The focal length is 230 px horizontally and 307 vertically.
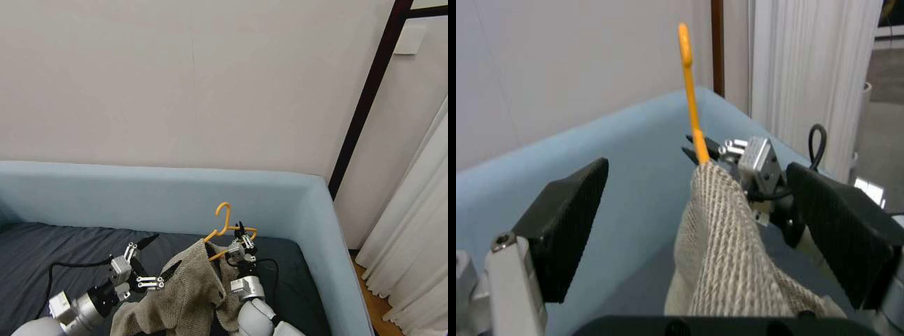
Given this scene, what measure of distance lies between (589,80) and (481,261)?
44.8cm

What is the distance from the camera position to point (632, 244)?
740 millimetres

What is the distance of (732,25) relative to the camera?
1.092m

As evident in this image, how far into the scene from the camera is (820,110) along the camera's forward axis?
104.1 centimetres

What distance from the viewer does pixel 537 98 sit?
0.624 m

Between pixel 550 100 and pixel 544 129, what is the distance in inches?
2.53

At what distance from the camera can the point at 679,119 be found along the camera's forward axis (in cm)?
79.9

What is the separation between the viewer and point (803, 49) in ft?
3.301

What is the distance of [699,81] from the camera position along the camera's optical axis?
1.037 m

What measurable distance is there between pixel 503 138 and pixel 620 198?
32.6 cm

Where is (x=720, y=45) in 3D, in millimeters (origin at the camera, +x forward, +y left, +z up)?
(910, -172, 370)

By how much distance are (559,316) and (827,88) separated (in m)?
1.197

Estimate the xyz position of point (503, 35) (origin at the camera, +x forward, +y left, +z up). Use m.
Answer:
(0.544, 0.421, 0.240)

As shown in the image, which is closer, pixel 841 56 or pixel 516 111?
pixel 516 111

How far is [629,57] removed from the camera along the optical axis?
0.784m

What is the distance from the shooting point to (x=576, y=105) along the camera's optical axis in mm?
697

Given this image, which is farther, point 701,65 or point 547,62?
point 701,65

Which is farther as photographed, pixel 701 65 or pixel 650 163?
pixel 701 65

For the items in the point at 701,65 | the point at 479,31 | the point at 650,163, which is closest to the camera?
the point at 479,31

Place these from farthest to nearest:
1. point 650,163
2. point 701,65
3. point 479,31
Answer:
point 701,65 > point 650,163 > point 479,31

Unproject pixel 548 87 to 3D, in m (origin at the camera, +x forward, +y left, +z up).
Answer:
(0.637, 0.363, 0.171)

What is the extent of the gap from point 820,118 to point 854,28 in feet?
0.979

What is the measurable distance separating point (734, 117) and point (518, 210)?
2.223 feet
